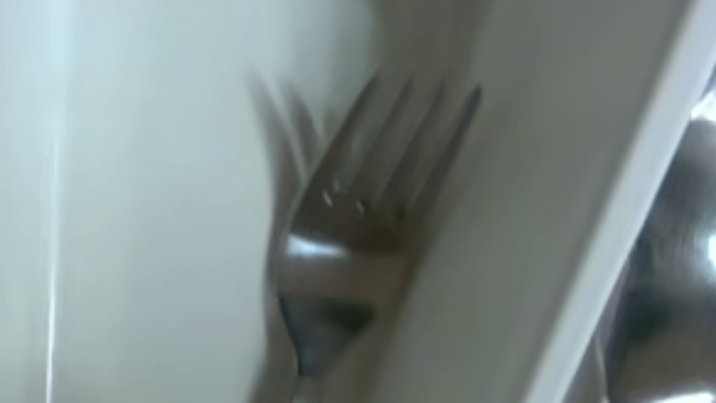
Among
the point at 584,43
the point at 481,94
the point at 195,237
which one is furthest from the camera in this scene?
the point at 195,237

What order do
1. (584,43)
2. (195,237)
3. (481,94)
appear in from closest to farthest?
(584,43), (481,94), (195,237)

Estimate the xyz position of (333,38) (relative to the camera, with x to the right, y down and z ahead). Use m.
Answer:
(-0.005, -0.030, 0.150)

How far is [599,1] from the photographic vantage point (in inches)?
4.77

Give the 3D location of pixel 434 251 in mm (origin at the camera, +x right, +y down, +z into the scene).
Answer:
(14, 10, 157)

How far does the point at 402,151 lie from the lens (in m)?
0.155

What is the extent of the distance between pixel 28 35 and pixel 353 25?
58mm

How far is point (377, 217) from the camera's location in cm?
16.0

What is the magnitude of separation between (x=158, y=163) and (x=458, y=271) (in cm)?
6.2

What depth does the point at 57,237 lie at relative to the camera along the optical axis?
0.527 ft

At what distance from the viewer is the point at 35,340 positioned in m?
0.165

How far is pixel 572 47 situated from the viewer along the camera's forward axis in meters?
0.126

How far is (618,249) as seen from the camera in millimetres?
122

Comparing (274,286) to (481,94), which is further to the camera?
(274,286)

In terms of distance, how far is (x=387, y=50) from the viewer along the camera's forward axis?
150mm

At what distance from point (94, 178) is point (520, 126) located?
8.2 cm

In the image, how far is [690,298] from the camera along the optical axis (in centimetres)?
16.1

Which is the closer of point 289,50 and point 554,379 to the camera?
point 554,379

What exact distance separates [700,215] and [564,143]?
43 millimetres

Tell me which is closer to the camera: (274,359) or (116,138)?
(116,138)

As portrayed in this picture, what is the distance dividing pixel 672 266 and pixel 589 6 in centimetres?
6.0

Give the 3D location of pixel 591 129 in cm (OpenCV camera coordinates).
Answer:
(3.2, -1.0, 12.1)
